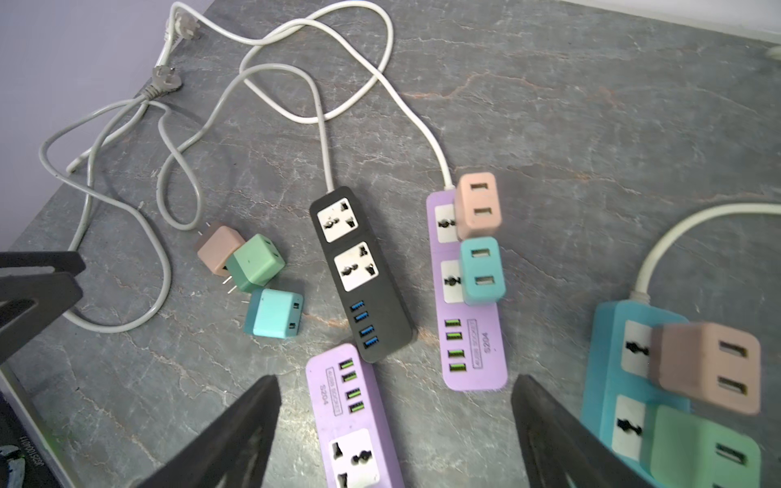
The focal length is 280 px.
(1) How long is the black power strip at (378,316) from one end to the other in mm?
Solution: 157
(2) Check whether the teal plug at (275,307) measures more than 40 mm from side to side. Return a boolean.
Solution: true
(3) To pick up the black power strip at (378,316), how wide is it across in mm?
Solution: 51
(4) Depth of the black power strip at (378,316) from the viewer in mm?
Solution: 238
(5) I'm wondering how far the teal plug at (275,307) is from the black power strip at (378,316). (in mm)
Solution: 104
